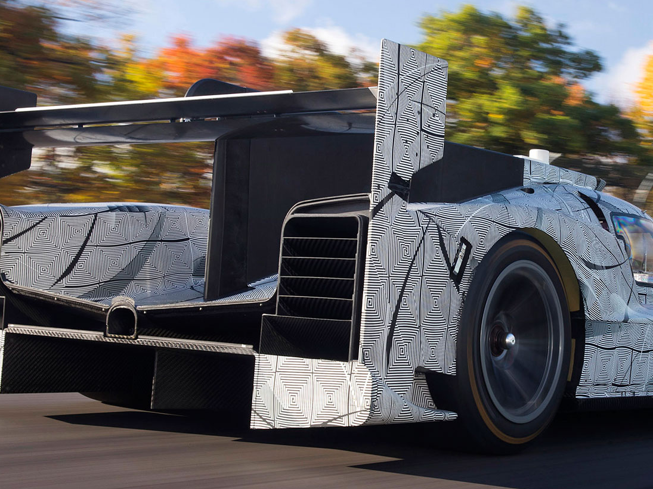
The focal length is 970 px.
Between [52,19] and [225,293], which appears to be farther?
[52,19]

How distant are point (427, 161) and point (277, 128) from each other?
85 centimetres

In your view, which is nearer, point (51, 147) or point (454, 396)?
point (454, 396)

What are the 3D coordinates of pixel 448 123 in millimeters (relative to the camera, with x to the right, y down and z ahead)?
(2699, -2685, 21434)

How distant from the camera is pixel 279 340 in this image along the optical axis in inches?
147

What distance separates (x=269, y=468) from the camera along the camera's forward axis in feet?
12.5

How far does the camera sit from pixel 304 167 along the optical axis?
5.05m

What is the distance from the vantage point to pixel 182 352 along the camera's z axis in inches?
176

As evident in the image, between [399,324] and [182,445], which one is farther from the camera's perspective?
[182,445]

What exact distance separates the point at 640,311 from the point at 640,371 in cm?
32

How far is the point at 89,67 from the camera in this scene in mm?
18635

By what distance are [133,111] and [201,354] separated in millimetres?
1165

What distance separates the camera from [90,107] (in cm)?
460

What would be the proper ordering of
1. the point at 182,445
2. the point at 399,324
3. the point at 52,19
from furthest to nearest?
the point at 52,19 → the point at 182,445 → the point at 399,324

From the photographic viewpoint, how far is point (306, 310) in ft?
12.2

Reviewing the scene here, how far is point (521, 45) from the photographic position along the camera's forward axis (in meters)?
23.8

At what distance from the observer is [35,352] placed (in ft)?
15.3

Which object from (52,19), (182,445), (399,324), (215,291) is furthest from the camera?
(52,19)

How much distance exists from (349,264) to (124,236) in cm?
207

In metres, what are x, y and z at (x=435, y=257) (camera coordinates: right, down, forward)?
(0.43, 0.05, 3.77)

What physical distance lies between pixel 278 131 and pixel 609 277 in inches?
69.9

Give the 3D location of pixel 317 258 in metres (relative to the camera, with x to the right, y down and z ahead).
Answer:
(-0.03, 0.05, 3.71)

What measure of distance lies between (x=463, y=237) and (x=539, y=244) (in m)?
0.61
